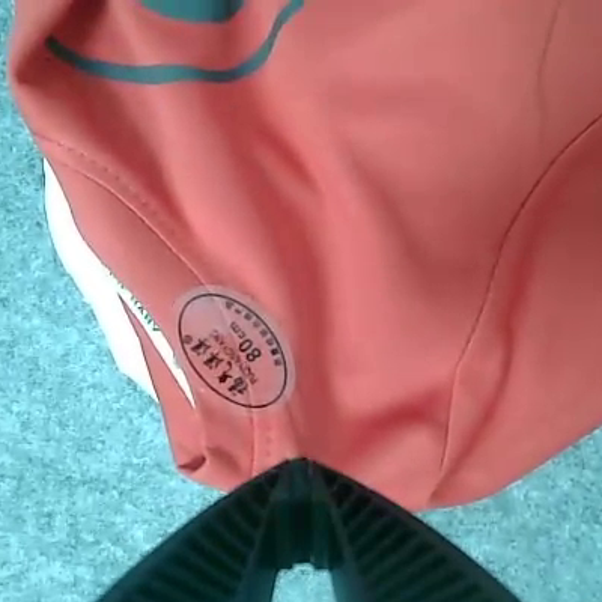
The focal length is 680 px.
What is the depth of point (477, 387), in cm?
20.0
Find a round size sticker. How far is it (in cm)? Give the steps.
Location: (234, 346)
Endpoints: (192, 294), (274, 402)
Apparent size = sqrt((274 - 192)^2 + (402 - 294)^2) = 136 px
True size ≈ 3.5 cm
Depth = focal length * true size / apparent size = 680 * 3.5 / 136 = 17.5 cm
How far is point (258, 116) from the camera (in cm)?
17.9
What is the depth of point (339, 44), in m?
0.169
